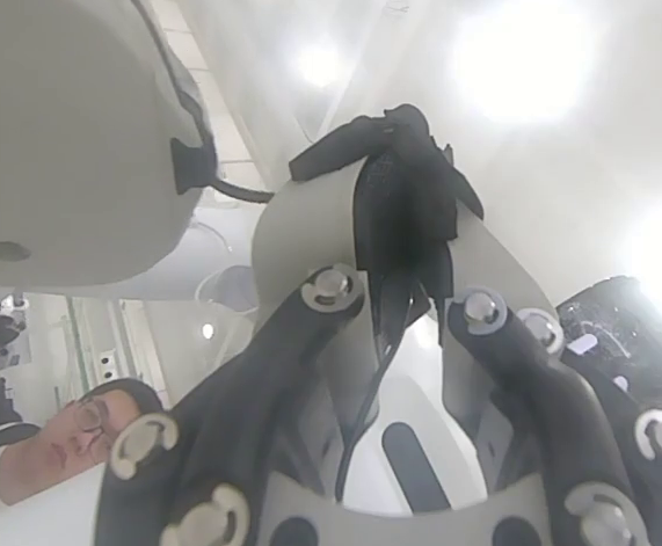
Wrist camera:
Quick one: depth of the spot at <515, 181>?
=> The spot at <515, 181> sits about 187.7 in away.
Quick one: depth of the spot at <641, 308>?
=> The spot at <641, 308> sits about 20.7 in away.
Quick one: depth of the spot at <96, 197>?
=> The spot at <96, 197> sits about 3.6 in away.
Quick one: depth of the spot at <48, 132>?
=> The spot at <48, 132> sits about 3.2 in away.
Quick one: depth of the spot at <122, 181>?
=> The spot at <122, 181> sits about 3.5 in away.
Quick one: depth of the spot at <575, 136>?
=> The spot at <575, 136> sits about 168.5 in away.
